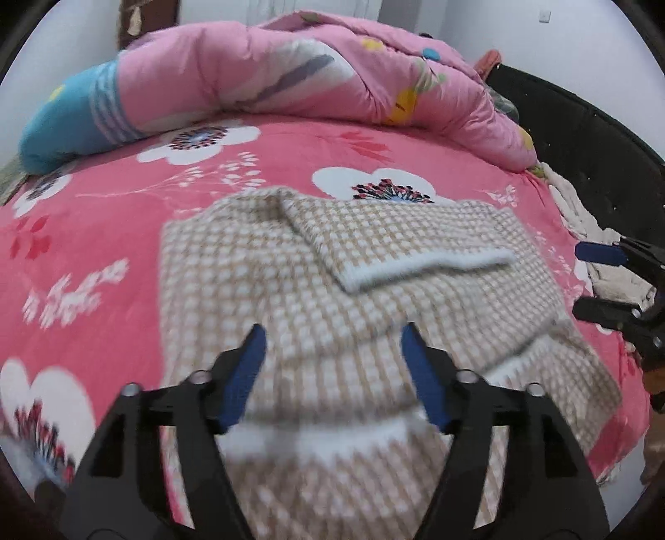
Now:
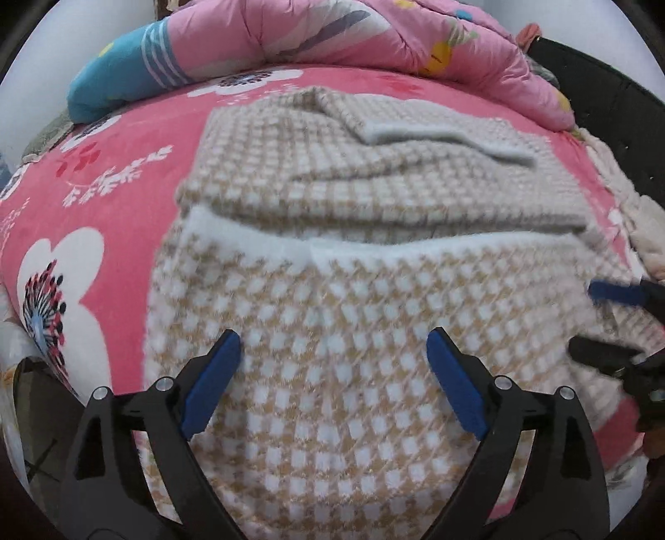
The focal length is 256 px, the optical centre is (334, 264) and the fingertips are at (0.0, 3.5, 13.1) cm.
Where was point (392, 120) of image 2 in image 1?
[371, 249]
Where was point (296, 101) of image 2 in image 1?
[259, 206]
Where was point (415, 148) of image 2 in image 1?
[399, 302]
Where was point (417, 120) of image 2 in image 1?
[397, 243]
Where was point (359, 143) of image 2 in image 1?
[339, 289]
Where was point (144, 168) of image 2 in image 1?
[101, 290]
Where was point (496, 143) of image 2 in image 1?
[473, 251]
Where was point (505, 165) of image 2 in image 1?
[480, 276]
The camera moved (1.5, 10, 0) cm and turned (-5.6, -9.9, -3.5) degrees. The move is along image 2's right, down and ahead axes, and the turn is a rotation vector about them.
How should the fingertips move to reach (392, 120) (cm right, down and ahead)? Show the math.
Match in image 1: (371, 249)
Lens distortion: too large to triangulate
Estimated depth ≈ 19.6 cm
Right of the camera ≈ 5.1 cm
Down from the camera ≈ -12.7 cm
From the fingertips = (right, down, depth) - fingertips = (5.1, -12.7, 19.6) - (0.0, 3.5, 13.1) = (5.1, -16.2, 6.5) cm
Would closing now pinch that exact spot? no
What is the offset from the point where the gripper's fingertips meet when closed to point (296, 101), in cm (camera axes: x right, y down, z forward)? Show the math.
Match in image 1: (259, 206)
Lens distortion: too large to triangulate
Estimated depth ≈ 24.2 cm
Right of the camera ≈ -4.2 cm
Down from the camera ≈ -18.2 cm
From the fingertips = (right, down, depth) - fingertips = (-4.2, -18.2, 24.2) - (0.0, 3.5, 13.1) = (-4.2, -21.7, 11.1) cm
Would closing now pinch that exact spot? no
